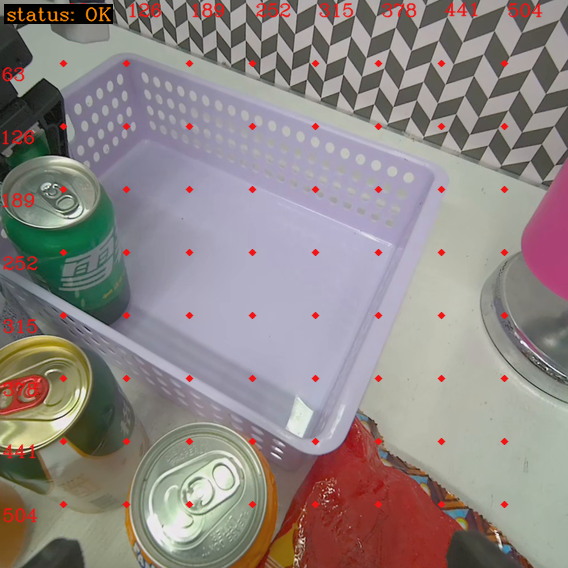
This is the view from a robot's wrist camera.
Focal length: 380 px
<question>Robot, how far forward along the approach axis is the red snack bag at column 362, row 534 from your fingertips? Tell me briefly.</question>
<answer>3.1 inches more.</answer>
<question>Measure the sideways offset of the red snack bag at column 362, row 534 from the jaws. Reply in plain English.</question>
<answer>2.6 inches right to line up with the red snack bag at column 362, row 534.</answer>
